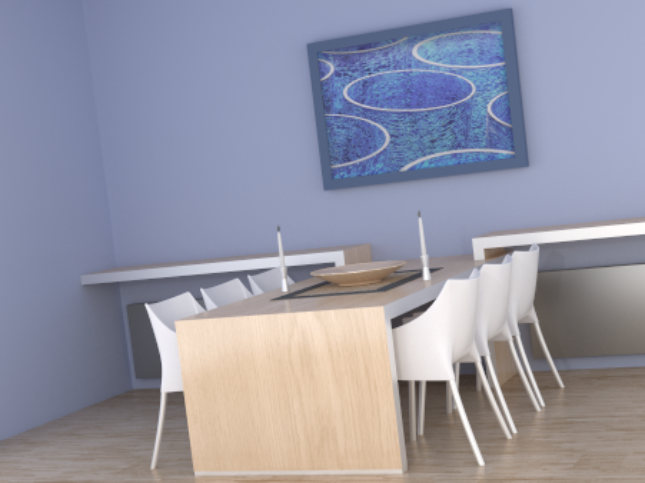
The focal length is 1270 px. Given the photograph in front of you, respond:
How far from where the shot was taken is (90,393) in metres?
8.08

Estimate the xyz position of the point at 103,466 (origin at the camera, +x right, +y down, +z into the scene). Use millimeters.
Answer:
(-1078, 1111, 6164)

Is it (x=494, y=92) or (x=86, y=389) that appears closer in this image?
(x=494, y=92)

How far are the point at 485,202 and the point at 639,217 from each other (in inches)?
34.8

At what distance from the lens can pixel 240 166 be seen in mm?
8110

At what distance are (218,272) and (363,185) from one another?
3.38 feet

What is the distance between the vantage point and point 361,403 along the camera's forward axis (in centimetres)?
542

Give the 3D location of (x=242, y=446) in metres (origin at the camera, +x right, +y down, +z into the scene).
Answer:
(-0.36, 0.92, 5.65)

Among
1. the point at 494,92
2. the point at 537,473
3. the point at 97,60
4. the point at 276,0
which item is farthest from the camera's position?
the point at 97,60

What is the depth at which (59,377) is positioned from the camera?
7768 millimetres

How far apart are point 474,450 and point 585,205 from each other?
238 centimetres

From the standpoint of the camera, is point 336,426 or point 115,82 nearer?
point 336,426

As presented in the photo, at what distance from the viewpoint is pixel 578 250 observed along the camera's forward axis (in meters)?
7.37

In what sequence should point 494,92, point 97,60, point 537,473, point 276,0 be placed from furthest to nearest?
point 97,60 > point 276,0 > point 494,92 > point 537,473

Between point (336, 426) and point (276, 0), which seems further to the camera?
point (276, 0)

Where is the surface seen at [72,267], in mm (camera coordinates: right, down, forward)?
(-1601, 169, 8020)

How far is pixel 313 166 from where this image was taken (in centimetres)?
792

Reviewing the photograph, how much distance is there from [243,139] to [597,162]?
220 centimetres

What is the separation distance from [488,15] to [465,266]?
154 centimetres

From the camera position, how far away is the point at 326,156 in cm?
781

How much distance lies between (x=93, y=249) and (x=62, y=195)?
47cm

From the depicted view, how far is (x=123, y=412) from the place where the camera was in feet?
25.2

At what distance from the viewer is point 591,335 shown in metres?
7.31
